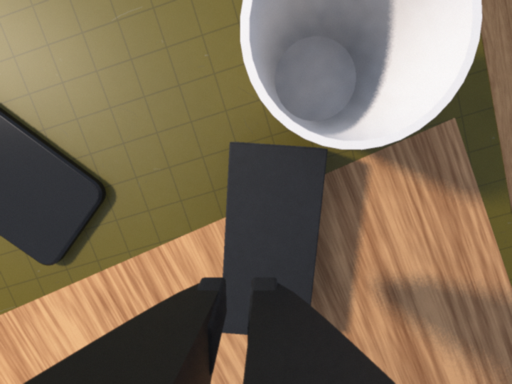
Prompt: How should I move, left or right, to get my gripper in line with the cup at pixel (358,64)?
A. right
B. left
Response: A

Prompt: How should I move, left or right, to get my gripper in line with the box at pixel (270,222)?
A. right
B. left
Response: A

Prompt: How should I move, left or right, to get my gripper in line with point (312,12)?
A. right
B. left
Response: A

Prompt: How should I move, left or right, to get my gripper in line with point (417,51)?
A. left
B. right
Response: B

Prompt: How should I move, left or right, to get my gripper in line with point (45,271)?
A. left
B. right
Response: A

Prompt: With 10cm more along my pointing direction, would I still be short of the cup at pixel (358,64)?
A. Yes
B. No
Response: B

